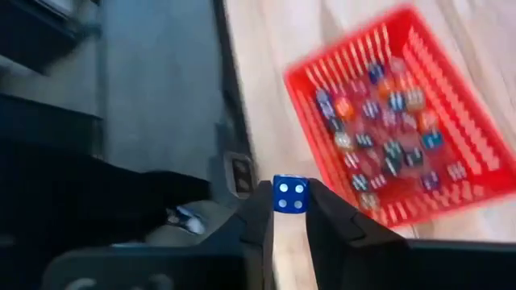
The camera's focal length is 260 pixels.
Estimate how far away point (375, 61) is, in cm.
24.4
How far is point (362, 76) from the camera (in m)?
0.26
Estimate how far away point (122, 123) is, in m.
1.33
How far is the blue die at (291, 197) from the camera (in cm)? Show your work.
Physical span ≈ 1.4 cm
Opposite edges: (291, 176), (291, 213)
Span in pixels = 213 - 176 = 37 px
Depth = focal length × physical span / span in pixels = 260 × 1.4 / 37 = 9.8 cm
